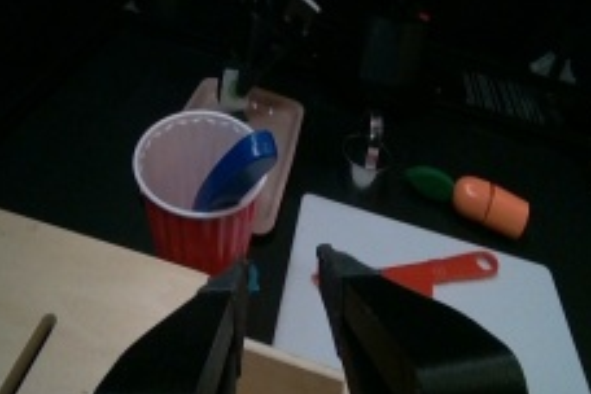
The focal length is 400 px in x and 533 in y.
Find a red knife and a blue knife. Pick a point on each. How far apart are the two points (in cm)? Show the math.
Red knife: pixel (428, 273), depth ≈ 36.3 cm
Blue knife: pixel (244, 159), depth ≈ 21.4 cm
Offset in the image plane ≈ 16.9 cm
Depth offset = 36.3 - 21.4 = 14.9 cm
Distance = √(offset in the image plane² + depth offset²) = √(16.9² + 14.9²) = 22.5 cm
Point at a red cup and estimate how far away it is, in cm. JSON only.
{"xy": [200, 239], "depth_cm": 25.7}
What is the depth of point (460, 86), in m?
0.60
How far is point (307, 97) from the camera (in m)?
0.53
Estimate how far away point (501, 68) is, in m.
0.63
